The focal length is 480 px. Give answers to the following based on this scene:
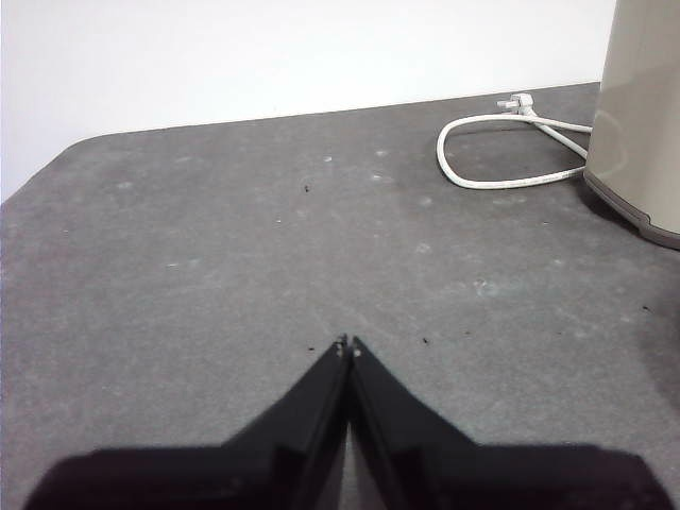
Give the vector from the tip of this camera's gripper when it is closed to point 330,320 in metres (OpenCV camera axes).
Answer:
(-0.012, 0.018, 0.198)

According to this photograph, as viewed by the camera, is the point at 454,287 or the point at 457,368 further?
the point at 454,287

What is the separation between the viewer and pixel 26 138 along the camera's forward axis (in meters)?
0.71

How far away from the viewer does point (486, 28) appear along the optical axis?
0.71 m

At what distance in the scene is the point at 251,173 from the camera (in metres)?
0.56

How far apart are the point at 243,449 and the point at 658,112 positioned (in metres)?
0.37

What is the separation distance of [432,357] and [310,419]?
0.715ft

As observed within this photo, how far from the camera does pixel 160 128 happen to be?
2.383 ft

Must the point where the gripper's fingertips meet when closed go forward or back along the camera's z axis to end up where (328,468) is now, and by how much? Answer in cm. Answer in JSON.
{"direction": "back", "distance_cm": 3.7}

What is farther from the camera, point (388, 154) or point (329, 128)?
point (329, 128)

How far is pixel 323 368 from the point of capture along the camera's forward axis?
0.11m

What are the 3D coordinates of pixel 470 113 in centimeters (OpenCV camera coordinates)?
(17.3, -20.2, 68.4)

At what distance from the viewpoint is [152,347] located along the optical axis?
321 mm

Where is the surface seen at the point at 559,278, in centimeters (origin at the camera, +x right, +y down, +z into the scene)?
(15.2, 1.7, 34.8)

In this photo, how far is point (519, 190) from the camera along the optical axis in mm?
468

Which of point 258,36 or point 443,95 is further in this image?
point 443,95

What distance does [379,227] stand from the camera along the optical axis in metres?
0.43

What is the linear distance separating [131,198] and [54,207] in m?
0.08

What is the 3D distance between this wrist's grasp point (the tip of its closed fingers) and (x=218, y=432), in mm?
161

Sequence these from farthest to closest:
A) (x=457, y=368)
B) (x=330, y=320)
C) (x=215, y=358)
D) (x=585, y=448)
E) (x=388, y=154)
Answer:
(x=388, y=154) → (x=330, y=320) → (x=215, y=358) → (x=457, y=368) → (x=585, y=448)

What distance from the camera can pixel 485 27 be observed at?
70.8 centimetres

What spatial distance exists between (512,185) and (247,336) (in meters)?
0.30

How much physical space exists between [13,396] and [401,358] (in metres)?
0.24

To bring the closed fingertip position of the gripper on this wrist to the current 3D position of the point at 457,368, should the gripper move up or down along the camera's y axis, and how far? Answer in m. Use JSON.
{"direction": "down", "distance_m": 0.040}

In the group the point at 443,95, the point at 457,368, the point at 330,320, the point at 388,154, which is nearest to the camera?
the point at 457,368

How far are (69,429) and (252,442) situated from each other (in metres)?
0.24

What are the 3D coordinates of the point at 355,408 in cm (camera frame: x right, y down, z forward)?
(0.2, 3.4, 10.7)
